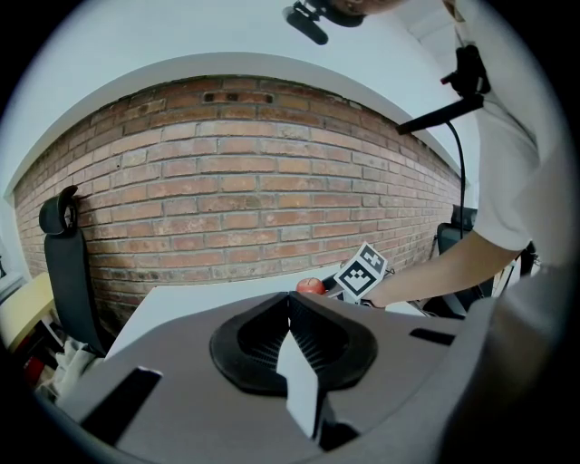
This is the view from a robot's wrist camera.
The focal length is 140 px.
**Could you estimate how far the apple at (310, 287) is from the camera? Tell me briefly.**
About 31.8 centimeters from the camera.

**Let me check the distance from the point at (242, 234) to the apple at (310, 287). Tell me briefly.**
That's roughly 26.5 centimeters.

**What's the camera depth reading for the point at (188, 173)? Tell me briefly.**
Around 33.8 centimeters.

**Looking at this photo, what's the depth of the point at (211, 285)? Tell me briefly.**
It's roughly 42.3 centimeters from the lens.

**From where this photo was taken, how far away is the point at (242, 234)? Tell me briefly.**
Looks like 43.1 centimeters.

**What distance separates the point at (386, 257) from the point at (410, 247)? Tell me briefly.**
Just about 31.9 centimeters.

